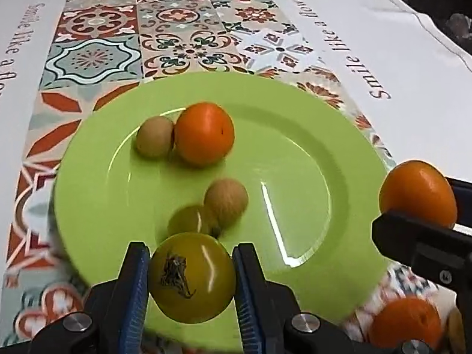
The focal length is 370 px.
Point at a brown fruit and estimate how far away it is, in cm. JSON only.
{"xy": [155, 136], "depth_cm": 23.9}
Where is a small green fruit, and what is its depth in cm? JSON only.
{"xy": [191, 220], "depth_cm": 19.3}
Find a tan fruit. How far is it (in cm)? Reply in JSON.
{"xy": [226, 198], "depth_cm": 20.8}
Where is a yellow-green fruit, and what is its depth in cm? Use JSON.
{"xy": [191, 277], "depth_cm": 10.5}
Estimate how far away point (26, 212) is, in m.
0.226
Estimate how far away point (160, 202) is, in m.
0.230
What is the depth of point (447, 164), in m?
0.273
